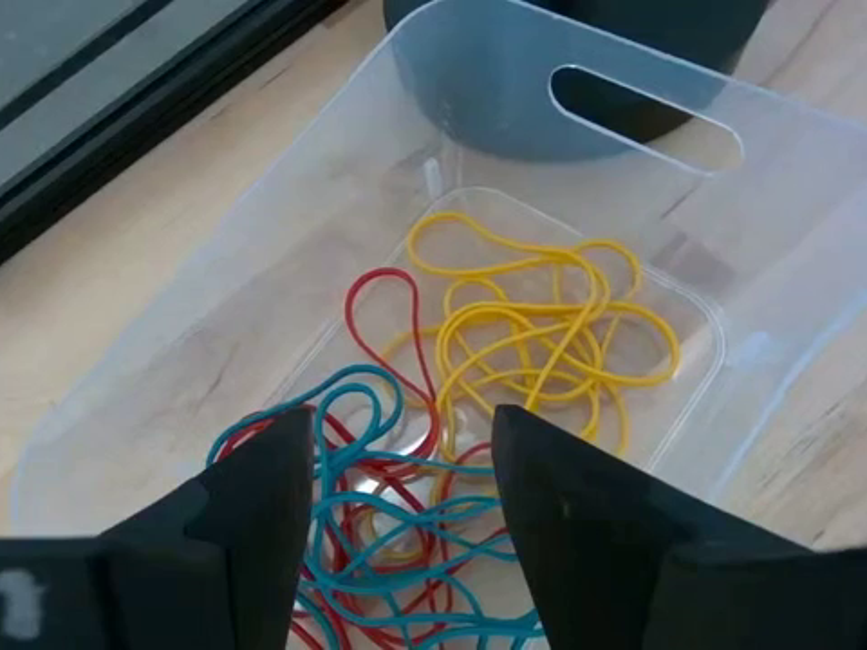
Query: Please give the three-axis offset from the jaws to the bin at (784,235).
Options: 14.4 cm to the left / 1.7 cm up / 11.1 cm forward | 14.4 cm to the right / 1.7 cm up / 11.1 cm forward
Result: 14.4 cm to the right / 1.7 cm up / 11.1 cm forward
